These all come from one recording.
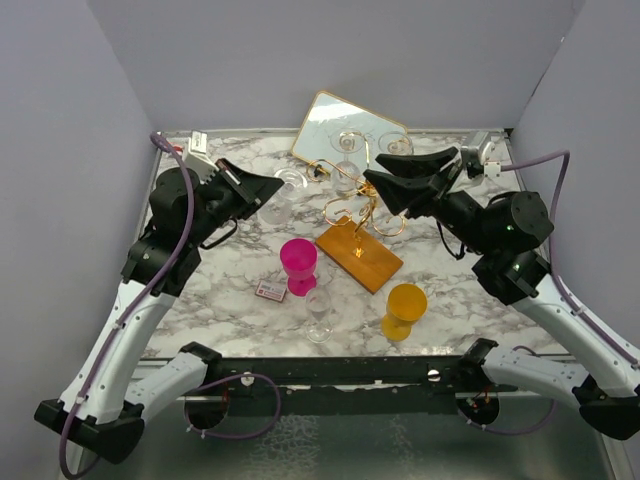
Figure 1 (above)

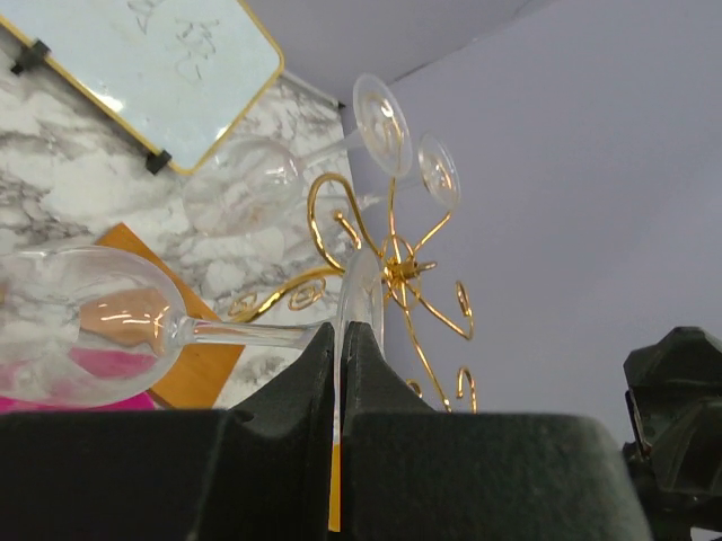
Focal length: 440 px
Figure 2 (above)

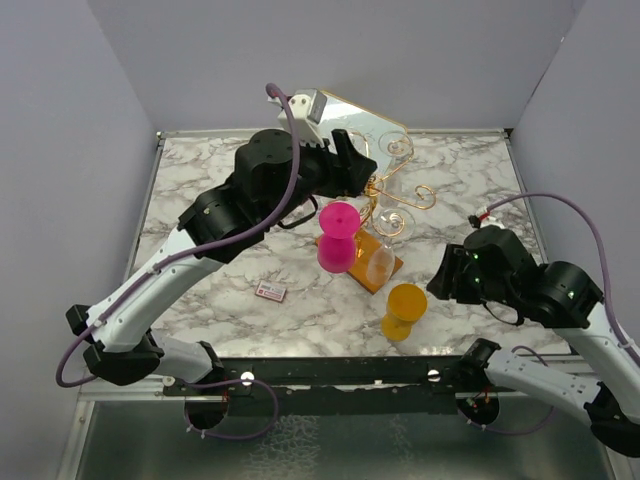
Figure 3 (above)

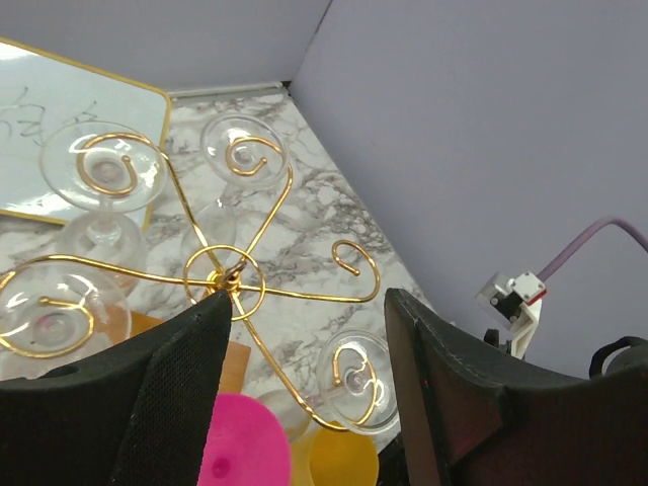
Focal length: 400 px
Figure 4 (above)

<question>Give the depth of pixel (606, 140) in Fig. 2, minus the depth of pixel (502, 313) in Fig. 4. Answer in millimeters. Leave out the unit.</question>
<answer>413</answer>
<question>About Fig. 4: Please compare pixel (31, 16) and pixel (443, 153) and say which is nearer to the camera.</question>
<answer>pixel (31, 16)</answer>
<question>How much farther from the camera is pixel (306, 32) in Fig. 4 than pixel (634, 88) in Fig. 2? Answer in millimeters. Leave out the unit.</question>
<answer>131</answer>
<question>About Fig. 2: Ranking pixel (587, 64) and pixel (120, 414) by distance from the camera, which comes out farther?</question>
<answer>pixel (587, 64)</answer>
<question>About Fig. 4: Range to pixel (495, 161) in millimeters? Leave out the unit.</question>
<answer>665</answer>
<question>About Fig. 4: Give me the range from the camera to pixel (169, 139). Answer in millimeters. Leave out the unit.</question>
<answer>698</answer>
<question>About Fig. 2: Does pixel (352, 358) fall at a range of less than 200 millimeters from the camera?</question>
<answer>Yes</answer>
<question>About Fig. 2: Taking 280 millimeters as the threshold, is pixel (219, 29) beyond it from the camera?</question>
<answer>Yes</answer>
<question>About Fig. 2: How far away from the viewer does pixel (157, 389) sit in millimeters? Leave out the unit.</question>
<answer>461</answer>
